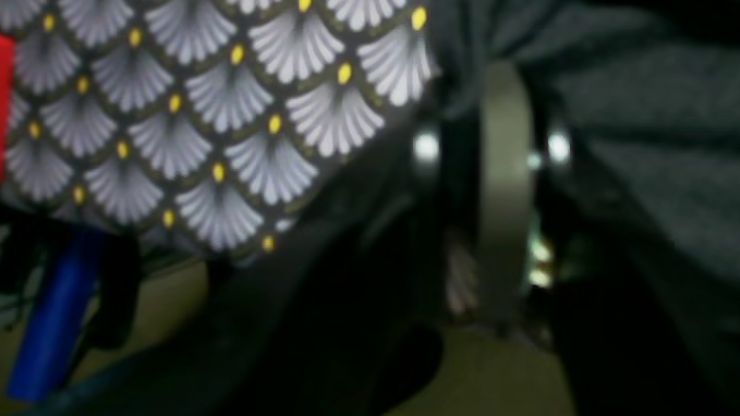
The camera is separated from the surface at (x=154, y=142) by 8.6 inches.
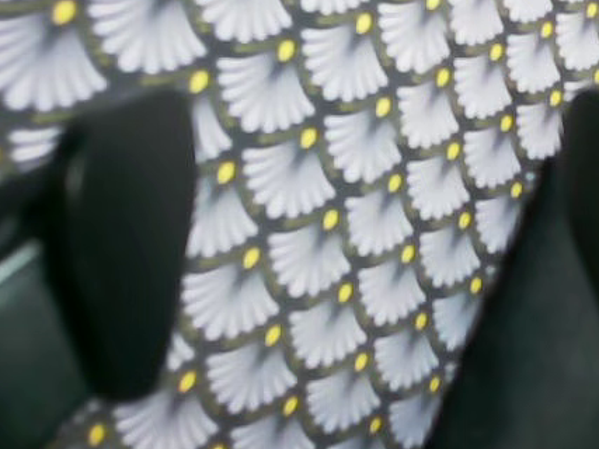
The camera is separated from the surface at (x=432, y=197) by 10.7 inches.
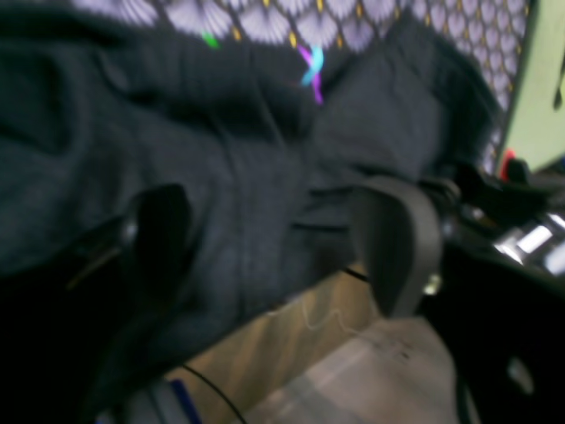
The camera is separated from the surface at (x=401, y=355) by 60.1 inches.
